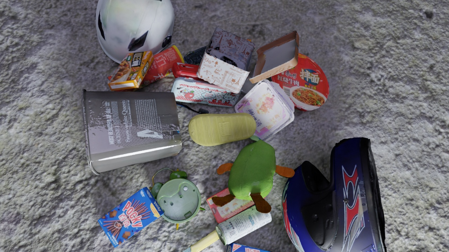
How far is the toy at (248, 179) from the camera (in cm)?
85.8
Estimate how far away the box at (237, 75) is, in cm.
87.6
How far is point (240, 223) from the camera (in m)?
0.835
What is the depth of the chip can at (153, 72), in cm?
92.0
